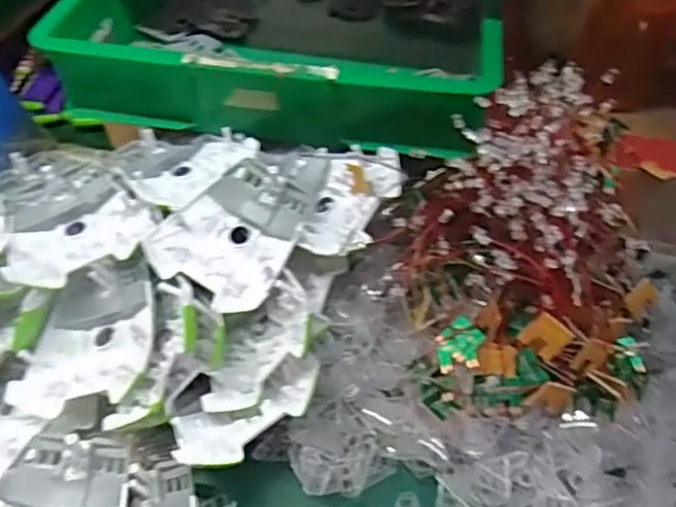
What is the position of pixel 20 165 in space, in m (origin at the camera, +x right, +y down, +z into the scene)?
(-0.301, -0.085, 0.620)

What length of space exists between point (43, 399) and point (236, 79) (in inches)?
10.39

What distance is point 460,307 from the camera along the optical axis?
0.47 meters

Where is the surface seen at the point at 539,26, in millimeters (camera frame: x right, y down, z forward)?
(212, -239, 639)

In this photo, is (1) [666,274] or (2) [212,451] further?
(1) [666,274]

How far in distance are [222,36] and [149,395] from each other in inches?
14.12

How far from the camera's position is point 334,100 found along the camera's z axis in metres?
0.48

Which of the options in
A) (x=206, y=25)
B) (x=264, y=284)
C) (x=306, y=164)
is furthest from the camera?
(x=206, y=25)

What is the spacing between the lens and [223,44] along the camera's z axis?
60.8 centimetres

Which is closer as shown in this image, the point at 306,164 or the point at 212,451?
the point at 212,451

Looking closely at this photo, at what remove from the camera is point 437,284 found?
477 mm

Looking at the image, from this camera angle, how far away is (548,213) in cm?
38.9

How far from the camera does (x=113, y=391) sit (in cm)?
43.0

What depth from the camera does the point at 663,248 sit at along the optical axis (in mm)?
533

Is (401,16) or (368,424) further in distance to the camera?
(401,16)

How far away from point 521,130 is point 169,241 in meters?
0.26

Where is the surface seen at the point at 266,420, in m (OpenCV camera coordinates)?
(-0.046, 0.108, 0.424)

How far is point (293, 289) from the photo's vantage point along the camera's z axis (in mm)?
434

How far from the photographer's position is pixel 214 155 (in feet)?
1.77

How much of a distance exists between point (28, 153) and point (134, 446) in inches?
13.24

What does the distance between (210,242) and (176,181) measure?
7.6 centimetres

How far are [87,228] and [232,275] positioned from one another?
129 mm

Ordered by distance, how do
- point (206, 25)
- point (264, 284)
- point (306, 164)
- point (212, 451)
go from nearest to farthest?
point (212, 451)
point (264, 284)
point (306, 164)
point (206, 25)
